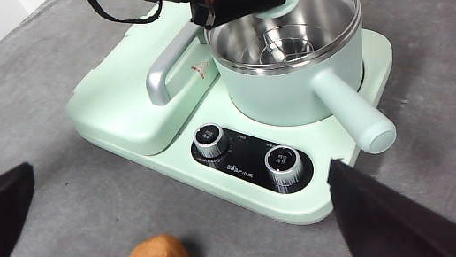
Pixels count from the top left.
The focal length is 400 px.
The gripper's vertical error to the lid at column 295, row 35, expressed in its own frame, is 4.0 centimetres down.
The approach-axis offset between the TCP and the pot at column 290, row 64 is 23.9 centimetres.
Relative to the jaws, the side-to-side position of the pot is 10.0 centimetres right.
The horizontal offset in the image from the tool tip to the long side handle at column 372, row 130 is 14.9 centimetres right.
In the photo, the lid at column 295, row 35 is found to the right of the gripper.
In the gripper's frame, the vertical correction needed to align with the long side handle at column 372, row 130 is 7.9 centimetres down.
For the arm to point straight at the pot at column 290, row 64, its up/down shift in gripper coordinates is 4.7 centimetres down.
